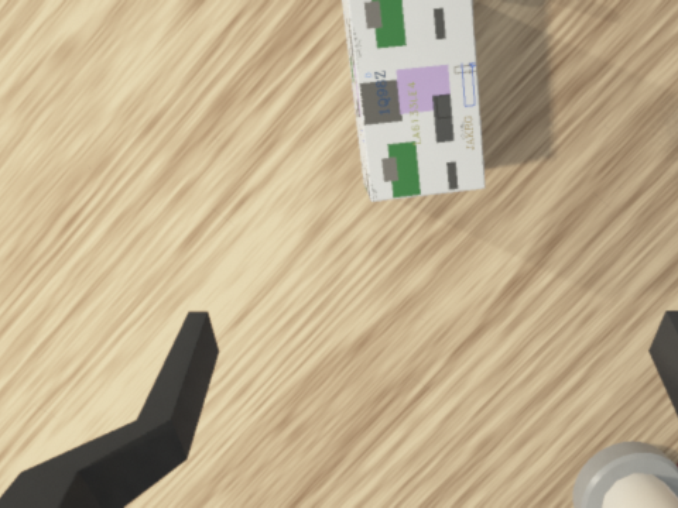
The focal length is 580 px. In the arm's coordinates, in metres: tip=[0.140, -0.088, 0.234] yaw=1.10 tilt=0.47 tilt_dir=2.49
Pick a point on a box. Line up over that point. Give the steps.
Box: pixel (415, 96)
Going straight down, the gripper lands at: (366, 185)
Gap right in the picture ≈ 0.023 m
Gap up in the picture ≈ 0.057 m
Picture right, in the arm's axes = (cos(yaw), sin(yaw)) = (cos(1.10), sin(1.10)) = (0.454, 0.891)
Picture up, in the arm's axes = (-sin(yaw), cos(yaw)) = (-0.891, 0.454)
Move = gap right × picture right + gap up × picture up = 0.023 × (0.454, 0.891) + 0.057 × (-0.891, 0.454) = (-0.040, 0.046) m
Goal = tip + move = (0.140, -0.088) + (-0.040, 0.046) = (0.100, -0.042) m
Length of the move = √((-0.040)² + 0.046²) = 0.061 m
Lined up already (within 0.02 m)? 0.061 ≥ 0.02, so no
